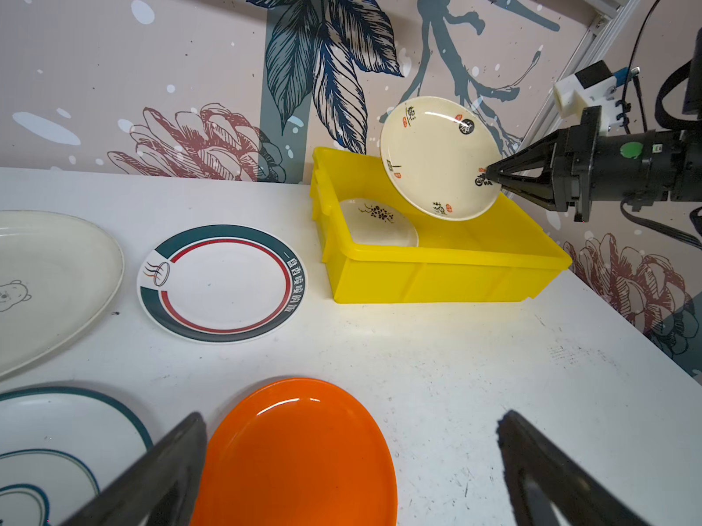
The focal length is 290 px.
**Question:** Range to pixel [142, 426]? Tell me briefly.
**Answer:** Pixel [142, 426] sits 22.4 centimetres from the camera.

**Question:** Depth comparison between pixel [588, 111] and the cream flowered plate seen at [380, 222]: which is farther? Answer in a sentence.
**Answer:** Between pixel [588, 111] and the cream flowered plate seen at [380, 222], the object deeper in the scene is the cream flowered plate seen at [380, 222].

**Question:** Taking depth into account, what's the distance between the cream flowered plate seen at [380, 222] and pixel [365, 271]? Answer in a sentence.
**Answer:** From the cream flowered plate seen at [380, 222] to pixel [365, 271] it is 18.2 centimetres.

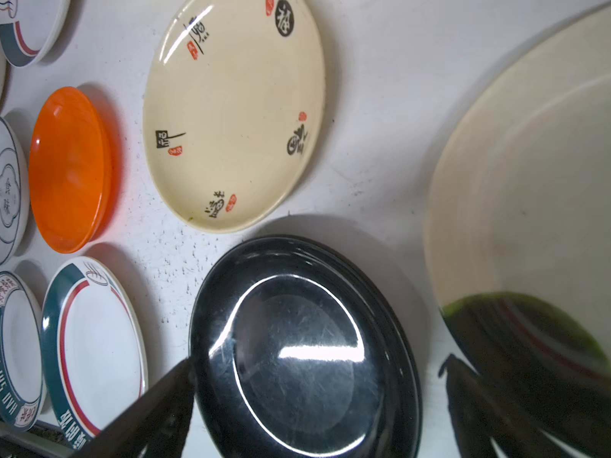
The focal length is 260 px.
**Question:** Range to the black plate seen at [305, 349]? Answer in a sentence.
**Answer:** The black plate seen at [305, 349] sits 15.2 centimetres from the camera.

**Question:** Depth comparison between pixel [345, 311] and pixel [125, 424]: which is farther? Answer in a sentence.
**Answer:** Between pixel [345, 311] and pixel [125, 424], the object deeper in the scene is pixel [345, 311].

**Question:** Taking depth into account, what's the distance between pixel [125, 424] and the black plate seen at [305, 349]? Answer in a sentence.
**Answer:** From pixel [125, 424] to the black plate seen at [305, 349] it is 9.7 centimetres.

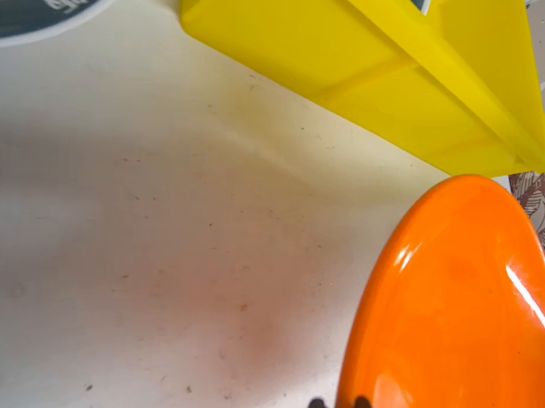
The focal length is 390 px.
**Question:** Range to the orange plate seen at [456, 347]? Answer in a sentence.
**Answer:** The orange plate seen at [456, 347] sits 14.5 centimetres from the camera.

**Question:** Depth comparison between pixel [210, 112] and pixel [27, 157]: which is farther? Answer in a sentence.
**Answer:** Between pixel [210, 112] and pixel [27, 157], the object deeper in the scene is pixel [210, 112].

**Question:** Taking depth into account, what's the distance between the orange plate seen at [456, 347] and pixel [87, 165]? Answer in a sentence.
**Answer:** From the orange plate seen at [456, 347] to pixel [87, 165] it is 15.7 centimetres.

